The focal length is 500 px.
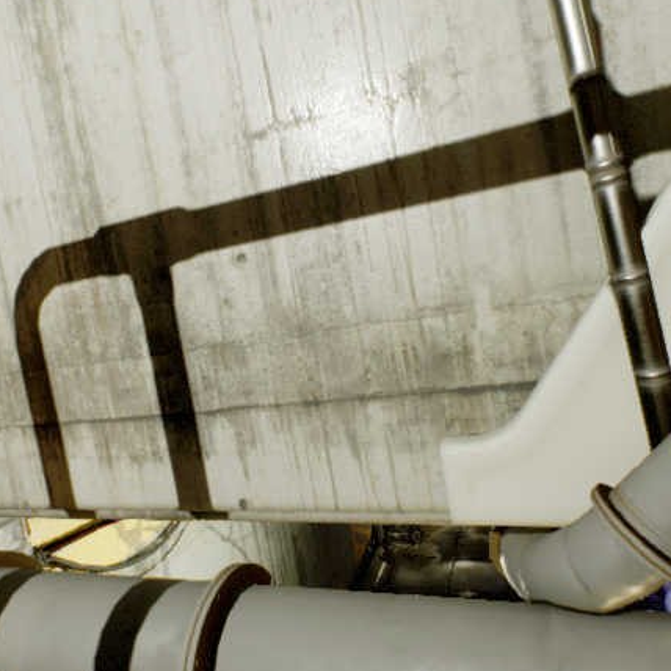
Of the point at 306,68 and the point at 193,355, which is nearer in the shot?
the point at 306,68

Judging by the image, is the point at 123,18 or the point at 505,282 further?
the point at 123,18

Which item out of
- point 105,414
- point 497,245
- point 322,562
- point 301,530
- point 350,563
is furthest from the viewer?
point 350,563

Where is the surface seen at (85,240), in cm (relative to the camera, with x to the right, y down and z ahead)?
(-119, -45, 234)

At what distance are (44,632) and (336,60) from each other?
2.52 m

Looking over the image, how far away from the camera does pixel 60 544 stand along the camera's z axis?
16.8 ft

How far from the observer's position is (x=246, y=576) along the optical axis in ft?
6.60

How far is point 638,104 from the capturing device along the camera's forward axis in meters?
1.56

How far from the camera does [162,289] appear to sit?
2.23 meters

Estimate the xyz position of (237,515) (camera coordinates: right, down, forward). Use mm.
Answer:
(-470, 856, 2387)

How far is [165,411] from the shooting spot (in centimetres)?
232

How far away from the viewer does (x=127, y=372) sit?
7.75ft

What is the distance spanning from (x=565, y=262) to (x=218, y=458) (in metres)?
1.62

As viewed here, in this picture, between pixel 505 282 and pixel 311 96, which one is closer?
pixel 505 282

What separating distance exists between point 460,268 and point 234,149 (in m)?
1.03

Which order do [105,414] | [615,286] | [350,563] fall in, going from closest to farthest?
[615,286] → [105,414] → [350,563]

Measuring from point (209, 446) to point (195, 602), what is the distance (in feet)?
2.07

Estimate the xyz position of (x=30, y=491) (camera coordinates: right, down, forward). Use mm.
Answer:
(-1669, 853, 2698)

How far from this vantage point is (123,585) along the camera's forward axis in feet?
6.87

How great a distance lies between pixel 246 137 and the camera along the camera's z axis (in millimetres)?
2000

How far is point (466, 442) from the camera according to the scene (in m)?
1.80

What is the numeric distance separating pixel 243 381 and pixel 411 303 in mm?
803
